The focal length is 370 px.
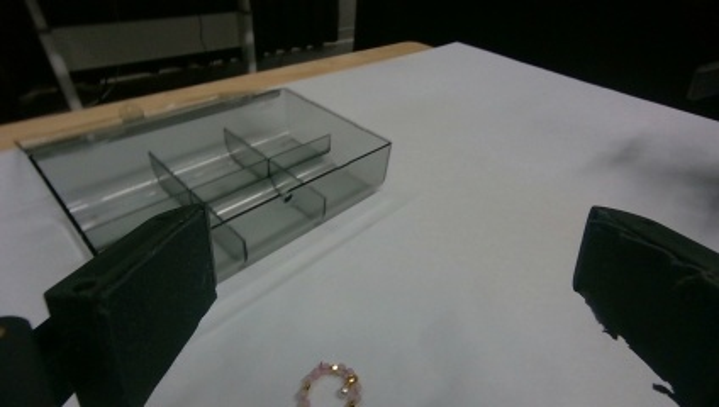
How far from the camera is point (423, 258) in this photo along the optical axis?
0.777 ft

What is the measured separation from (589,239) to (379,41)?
1401 millimetres

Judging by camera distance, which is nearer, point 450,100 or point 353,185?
point 353,185

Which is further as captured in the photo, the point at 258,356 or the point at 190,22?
the point at 190,22

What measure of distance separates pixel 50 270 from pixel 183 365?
10.5cm

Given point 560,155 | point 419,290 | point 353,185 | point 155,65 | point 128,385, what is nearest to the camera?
point 128,385

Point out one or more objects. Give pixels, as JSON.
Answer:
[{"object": "smoky clear plastic box", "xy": [211, 170]}]

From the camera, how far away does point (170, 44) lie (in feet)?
4.814

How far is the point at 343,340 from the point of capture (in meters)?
0.188

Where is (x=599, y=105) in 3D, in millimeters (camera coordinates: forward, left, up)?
(471, -309, 126)

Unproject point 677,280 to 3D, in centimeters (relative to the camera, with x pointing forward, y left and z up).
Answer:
(6.3, -5.5, -1.3)

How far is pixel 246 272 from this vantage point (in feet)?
0.710

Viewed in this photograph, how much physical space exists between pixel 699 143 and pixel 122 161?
22.25 inches

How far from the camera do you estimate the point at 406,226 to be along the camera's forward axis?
26.0 centimetres

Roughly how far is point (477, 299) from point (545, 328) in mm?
39

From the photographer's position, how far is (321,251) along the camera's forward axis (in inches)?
9.20

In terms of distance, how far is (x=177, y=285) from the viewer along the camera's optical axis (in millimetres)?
73

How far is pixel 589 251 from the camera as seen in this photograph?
0.082 m
